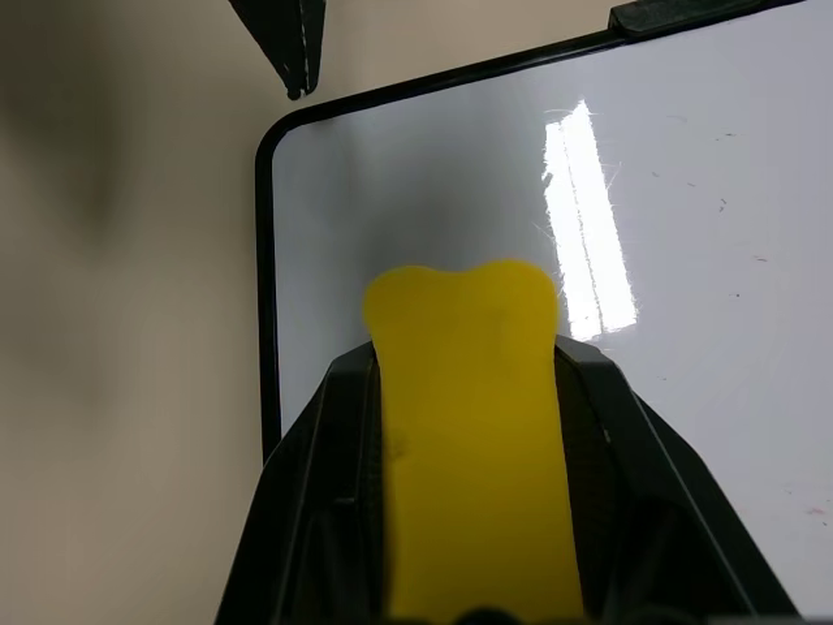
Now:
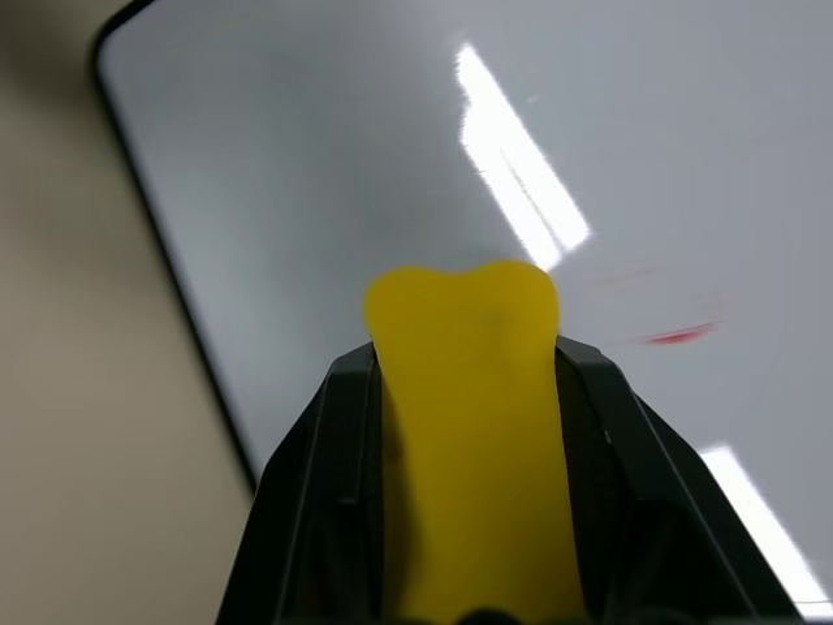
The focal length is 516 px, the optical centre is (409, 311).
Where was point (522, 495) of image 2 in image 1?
moved
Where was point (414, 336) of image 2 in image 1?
moved
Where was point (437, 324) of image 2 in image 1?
moved
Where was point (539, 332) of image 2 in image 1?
moved
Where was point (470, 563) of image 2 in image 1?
moved
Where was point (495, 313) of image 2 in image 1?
moved
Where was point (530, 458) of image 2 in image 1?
moved
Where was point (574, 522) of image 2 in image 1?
on the gripper
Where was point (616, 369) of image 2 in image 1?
on the gripper
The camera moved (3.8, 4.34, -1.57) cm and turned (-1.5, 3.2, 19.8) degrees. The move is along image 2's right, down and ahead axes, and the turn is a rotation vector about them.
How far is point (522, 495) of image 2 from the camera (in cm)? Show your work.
In image 1: it moved, so can't triangulate
Depth by eye ~ 7.8 cm
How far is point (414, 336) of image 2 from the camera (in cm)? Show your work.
In image 1: it moved, so can't triangulate
Depth by eye ~ 8.9 cm
